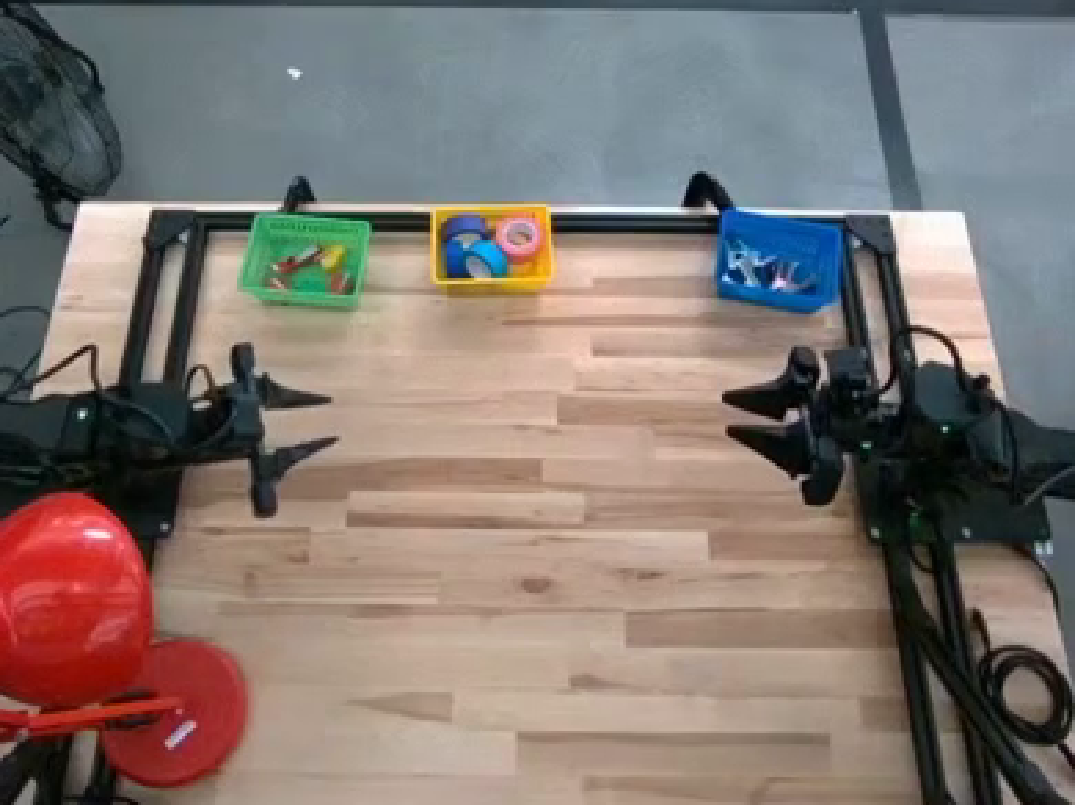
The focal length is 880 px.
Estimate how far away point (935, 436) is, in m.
0.816
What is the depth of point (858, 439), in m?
0.862
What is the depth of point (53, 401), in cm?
85.6
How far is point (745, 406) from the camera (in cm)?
92.4
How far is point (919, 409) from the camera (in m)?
0.799
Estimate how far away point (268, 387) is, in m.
0.920
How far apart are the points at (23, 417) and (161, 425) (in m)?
0.156
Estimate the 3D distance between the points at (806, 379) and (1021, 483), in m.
0.247
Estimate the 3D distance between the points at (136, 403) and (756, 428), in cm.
59.0
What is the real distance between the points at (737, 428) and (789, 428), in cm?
5.0
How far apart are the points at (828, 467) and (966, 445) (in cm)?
14.1
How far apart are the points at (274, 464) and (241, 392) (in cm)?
9.4
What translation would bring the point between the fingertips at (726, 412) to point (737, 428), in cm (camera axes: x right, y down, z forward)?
0.4, 1.5, -2.9
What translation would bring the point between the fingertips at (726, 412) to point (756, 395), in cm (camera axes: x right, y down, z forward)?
3.6, -1.6, 1.5
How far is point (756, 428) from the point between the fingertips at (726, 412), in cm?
4.3
